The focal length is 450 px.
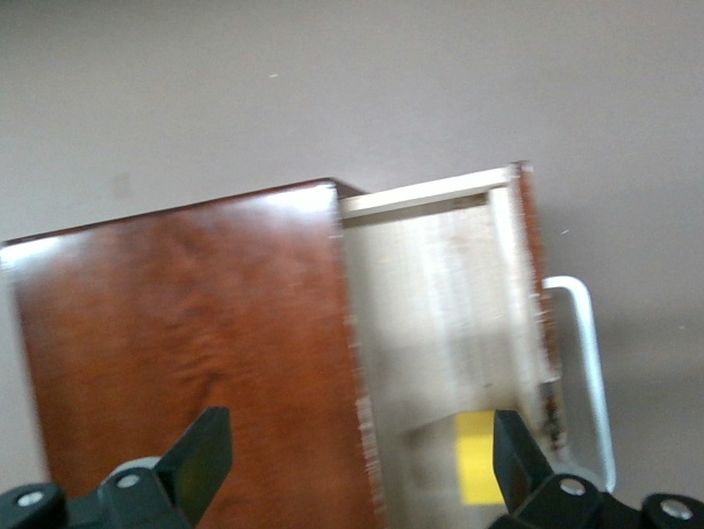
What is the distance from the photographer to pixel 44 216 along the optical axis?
582 mm

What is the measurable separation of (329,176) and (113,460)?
32.7 cm

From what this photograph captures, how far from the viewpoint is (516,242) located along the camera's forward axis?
0.870ft

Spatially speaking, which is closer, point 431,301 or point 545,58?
point 431,301

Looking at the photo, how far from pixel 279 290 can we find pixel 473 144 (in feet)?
0.90

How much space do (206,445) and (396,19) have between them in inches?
18.12

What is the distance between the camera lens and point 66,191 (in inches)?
22.50

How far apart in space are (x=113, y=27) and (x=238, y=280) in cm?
43.4

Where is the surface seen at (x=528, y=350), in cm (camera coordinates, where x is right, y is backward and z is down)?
(11.6, -29.3, 5.7)

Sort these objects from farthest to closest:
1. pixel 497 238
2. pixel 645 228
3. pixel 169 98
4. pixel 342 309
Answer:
pixel 169 98 → pixel 645 228 → pixel 497 238 → pixel 342 309

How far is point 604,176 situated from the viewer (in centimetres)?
43.0

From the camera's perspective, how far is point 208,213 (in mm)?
301

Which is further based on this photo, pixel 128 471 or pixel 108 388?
pixel 108 388

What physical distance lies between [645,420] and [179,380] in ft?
1.43

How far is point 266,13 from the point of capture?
49.7 cm

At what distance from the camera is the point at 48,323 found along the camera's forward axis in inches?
13.16

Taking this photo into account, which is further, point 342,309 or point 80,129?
point 80,129

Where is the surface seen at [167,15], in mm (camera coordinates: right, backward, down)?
(-212, -524, -287)

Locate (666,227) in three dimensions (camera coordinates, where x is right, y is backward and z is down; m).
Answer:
(0.301, -0.421, -0.036)

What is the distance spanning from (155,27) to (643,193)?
0.56 m

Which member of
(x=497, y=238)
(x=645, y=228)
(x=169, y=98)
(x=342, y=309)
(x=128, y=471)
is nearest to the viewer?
(x=128, y=471)

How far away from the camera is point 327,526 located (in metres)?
0.30

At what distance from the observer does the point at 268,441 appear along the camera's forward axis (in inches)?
11.84
